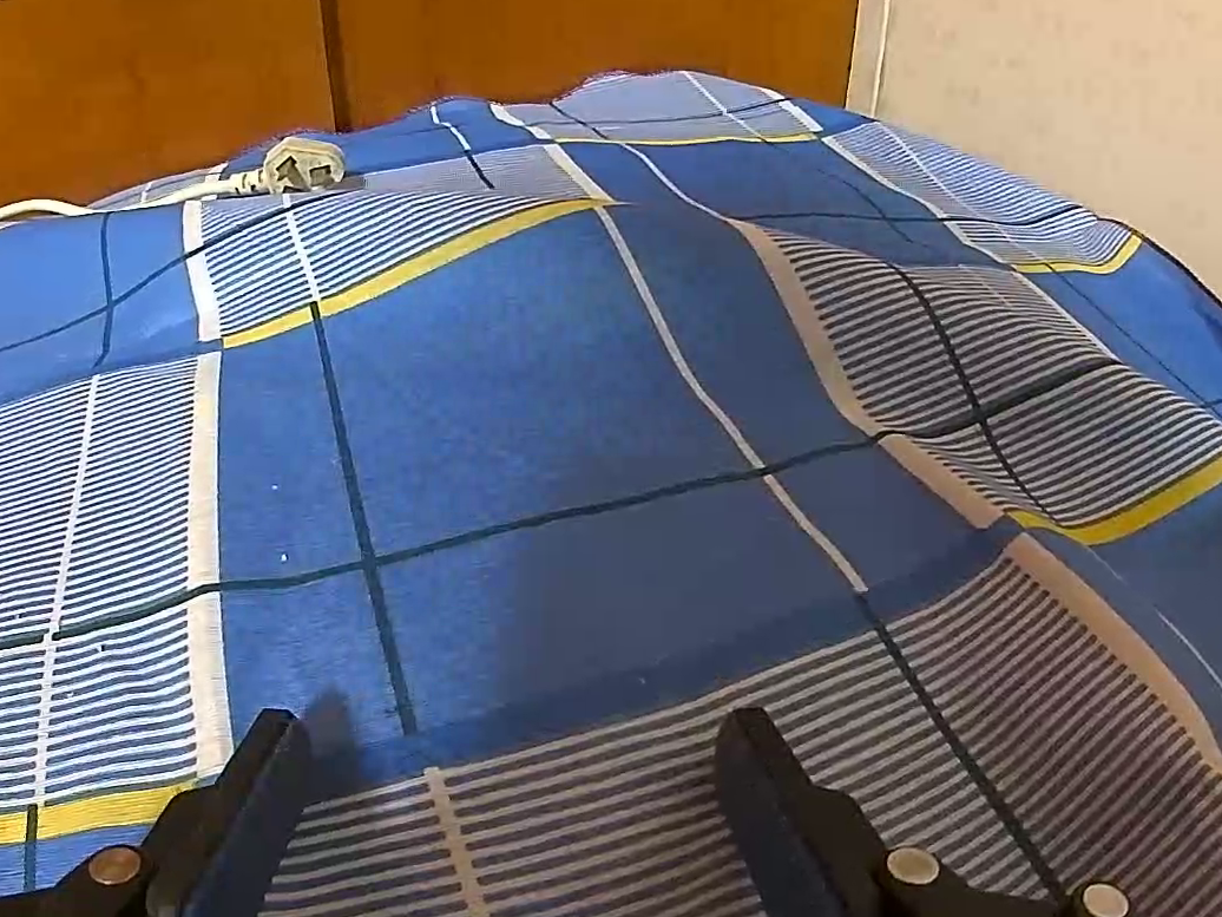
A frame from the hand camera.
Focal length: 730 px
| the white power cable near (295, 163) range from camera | 28.7 cm |
